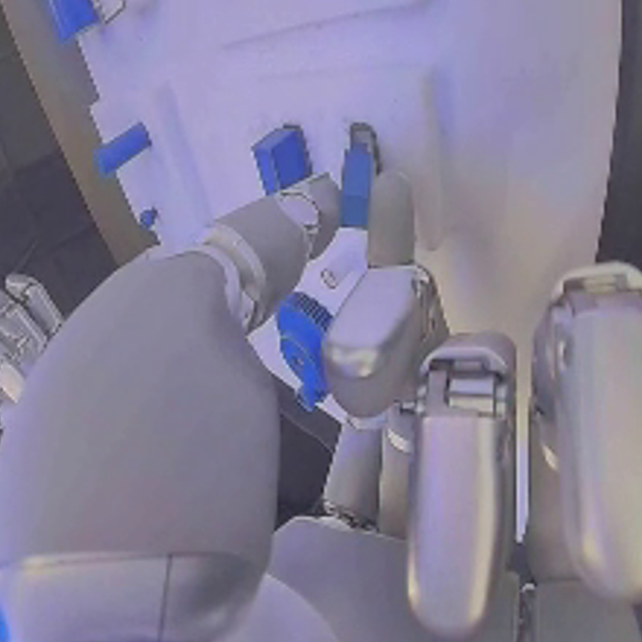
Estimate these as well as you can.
Q1. Which is the more distant of the point at column 374, row 68 and the point at column 550, row 94?
A) the point at column 550, row 94
B) the point at column 374, row 68
A1. B) the point at column 374, row 68

Q2. What distance is there between the point at column 374, row 68 and the point at column 412, row 170?
A) 55 millimeters
B) 29 millimeters
A2. B) 29 millimeters

Q3. Checking: how far is the point at column 462, row 208 from my camera right now?
A) 31 millimeters
B) 16 millimeters
C) 125 millimeters
D) 63 millimeters
A3. C) 125 millimeters

Q4. Find which of the point at column 412, row 170 and the point at column 7, row 164 lies farther from the camera.
A) the point at column 7, row 164
B) the point at column 412, row 170
A4. A) the point at column 7, row 164

Q5. Please tell me the depth of the point at column 550, row 74 as seen from the camera.
A) 24 millimeters
B) 45 millimeters
C) 83 millimeters
A5. C) 83 millimeters

Q6. If I drew a straight line from the point at column 453, row 30 to the point at column 550, row 74, how long would it be?
A) 28 millimeters
B) 87 millimeters
C) 41 millimeters
D) 60 millimeters
A6. A) 28 millimeters

